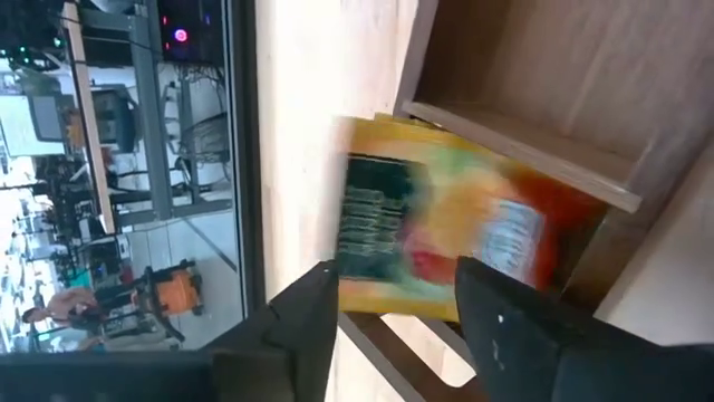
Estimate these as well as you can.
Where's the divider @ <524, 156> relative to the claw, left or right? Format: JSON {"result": "right"}
